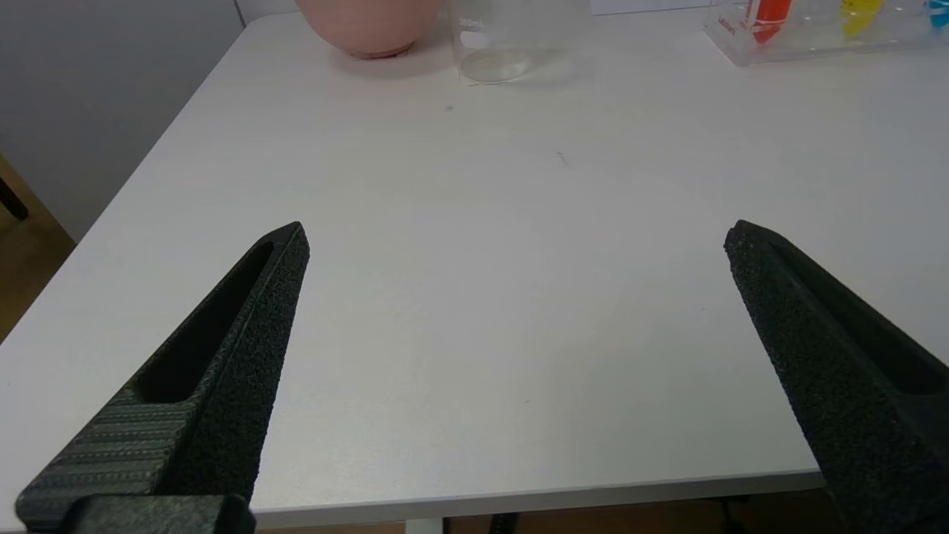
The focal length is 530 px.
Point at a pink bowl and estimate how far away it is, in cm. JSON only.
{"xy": [369, 1], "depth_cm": 44.4}
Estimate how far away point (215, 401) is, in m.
0.076
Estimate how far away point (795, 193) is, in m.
0.319
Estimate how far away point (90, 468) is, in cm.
6.3
